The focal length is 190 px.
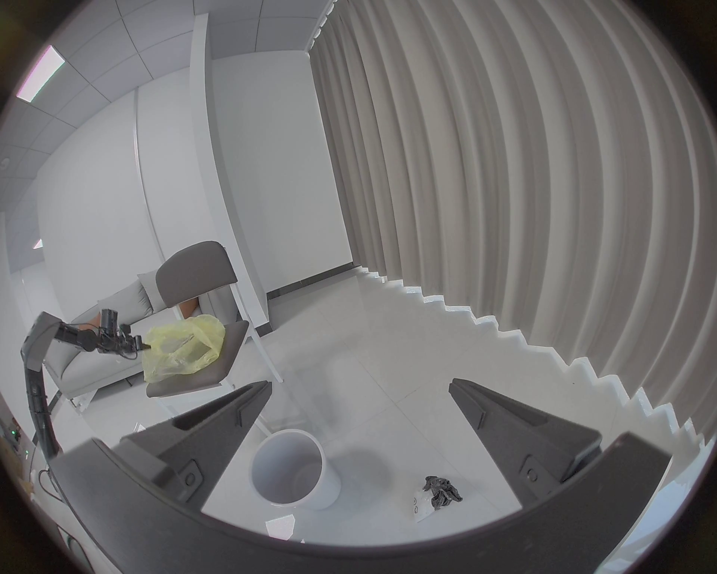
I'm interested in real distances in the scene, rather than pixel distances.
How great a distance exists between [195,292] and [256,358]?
0.69 meters

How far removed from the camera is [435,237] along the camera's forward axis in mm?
1231

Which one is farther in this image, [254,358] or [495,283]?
[254,358]

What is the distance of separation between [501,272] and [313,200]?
1.95 meters

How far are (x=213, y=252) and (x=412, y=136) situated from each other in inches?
49.64

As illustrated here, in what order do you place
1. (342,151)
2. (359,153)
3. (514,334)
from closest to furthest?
(514,334) < (359,153) < (342,151)

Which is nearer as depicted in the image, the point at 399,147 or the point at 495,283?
the point at 495,283

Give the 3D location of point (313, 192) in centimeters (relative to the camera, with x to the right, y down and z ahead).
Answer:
(-50.6, -106.9, 202.9)

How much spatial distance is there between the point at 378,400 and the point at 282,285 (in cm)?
172.9

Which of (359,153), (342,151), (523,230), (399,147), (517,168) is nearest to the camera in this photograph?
(517,168)

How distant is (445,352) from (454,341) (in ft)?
0.33

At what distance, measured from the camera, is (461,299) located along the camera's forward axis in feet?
3.90

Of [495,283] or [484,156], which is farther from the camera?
[495,283]

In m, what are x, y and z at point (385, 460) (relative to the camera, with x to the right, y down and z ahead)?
(0.097, 0.601, 0.530)

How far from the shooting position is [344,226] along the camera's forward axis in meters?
2.29

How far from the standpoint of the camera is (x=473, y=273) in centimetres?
103.1

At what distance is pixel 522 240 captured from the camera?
68.5 cm

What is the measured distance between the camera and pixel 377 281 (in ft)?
6.54

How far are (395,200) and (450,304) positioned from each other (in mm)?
862

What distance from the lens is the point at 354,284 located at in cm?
202.4

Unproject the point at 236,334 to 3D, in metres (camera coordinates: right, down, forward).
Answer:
(-0.472, 0.183, 0.664)

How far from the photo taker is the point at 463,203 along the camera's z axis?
94.5 cm

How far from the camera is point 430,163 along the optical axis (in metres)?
1.04
